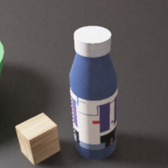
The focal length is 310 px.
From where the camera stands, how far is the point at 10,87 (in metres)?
0.431

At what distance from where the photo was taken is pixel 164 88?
0.416m

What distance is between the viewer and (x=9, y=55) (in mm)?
500

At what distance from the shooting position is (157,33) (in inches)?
21.65

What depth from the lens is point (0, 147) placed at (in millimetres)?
341

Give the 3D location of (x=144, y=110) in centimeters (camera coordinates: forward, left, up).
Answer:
(38.1, -7.5, -3.2)

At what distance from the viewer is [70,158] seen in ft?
1.059

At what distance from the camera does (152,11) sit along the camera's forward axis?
2.062 feet

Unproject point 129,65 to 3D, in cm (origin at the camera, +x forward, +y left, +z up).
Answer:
(46.6, -6.8, 2.8)

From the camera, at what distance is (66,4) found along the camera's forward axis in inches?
26.19

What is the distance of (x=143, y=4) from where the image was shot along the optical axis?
0.662 metres
